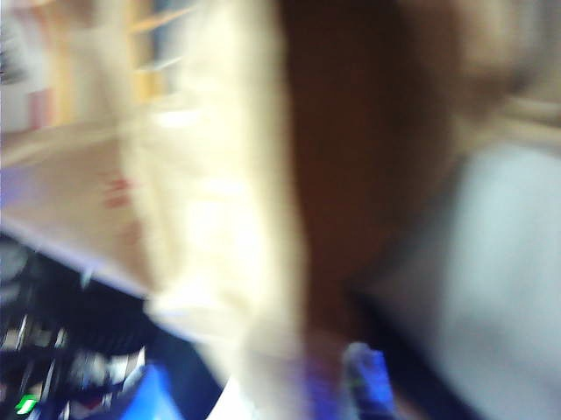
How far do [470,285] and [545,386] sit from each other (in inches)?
1.50

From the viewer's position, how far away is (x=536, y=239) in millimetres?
129

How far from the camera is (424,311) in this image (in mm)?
160

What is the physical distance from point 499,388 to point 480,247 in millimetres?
47

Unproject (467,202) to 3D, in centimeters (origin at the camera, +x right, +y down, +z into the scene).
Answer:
(6.9, -0.2, 15.1)

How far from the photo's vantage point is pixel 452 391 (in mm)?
146

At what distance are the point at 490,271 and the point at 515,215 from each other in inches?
0.84

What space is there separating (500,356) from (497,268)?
29 mm

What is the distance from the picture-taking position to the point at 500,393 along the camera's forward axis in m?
0.132

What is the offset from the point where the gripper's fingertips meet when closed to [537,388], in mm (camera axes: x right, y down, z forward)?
(86, 18, 26)

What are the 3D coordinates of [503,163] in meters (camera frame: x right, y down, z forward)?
(0.077, -0.016, 0.141)

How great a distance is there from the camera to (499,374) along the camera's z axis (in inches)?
5.24

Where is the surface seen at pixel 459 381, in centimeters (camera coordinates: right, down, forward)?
(6.3, 6.3, 14.4)

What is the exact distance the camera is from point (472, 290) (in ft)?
0.476

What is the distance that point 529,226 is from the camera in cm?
13.2

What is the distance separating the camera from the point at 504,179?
5.53 inches

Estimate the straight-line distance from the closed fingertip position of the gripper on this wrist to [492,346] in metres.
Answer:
0.090

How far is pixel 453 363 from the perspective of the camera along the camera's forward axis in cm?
14.7

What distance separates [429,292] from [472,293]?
1.8 cm
